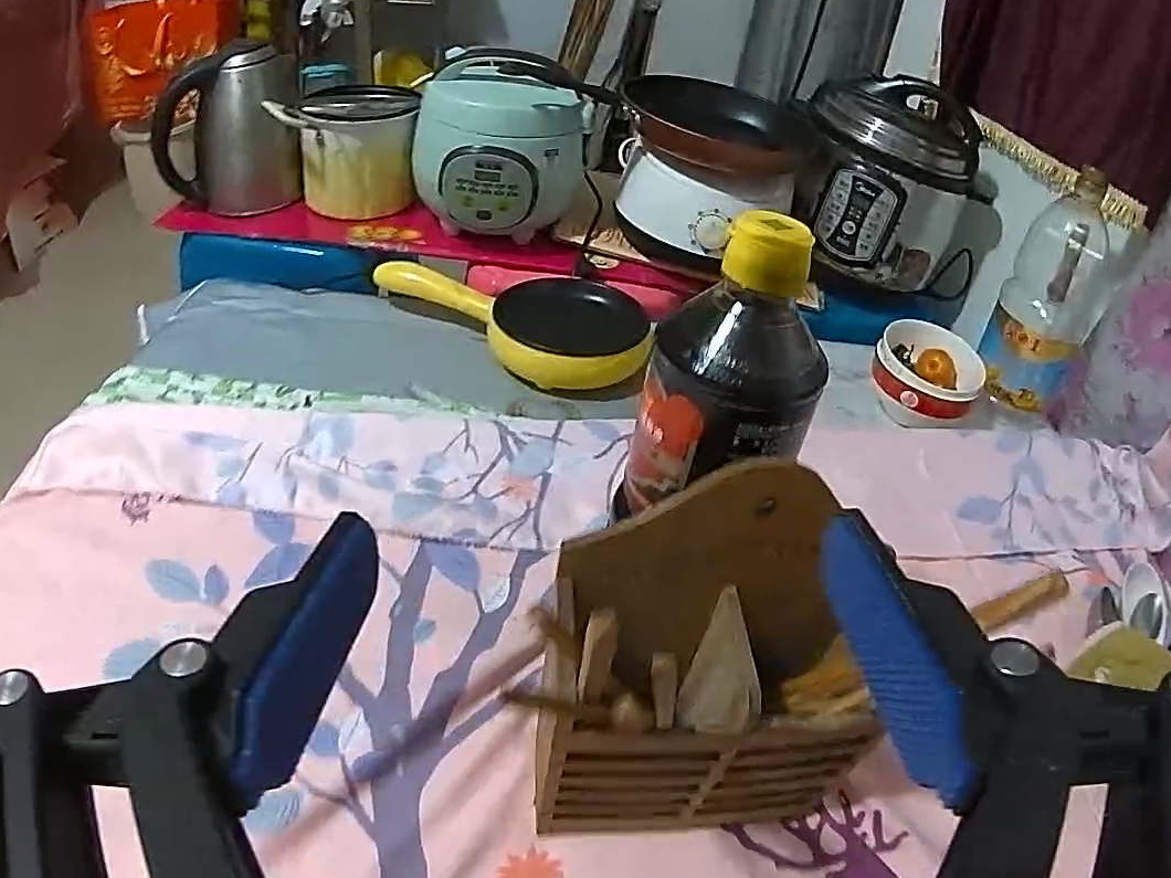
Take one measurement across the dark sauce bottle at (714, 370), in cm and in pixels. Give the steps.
Physical span ≈ 7.1 cm
Edge pixels: (651, 354), (821, 397)
Span in the image = √((821 − 651)² + (397 − 354)²) = 175 px
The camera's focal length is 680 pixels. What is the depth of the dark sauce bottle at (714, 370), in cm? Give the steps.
Distance from the camera = focal length × physical span ÷ span in the image = 680 × 7.1 ÷ 175 = 27.6 cm
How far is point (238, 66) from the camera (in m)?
0.721
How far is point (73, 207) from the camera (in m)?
1.524
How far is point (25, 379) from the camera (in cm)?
106.9
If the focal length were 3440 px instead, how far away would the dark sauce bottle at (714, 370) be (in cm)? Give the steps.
Distance from the camera = focal length × physical span ÷ span in the image = 3440 × 7.1 ÷ 175 = 139.6 cm
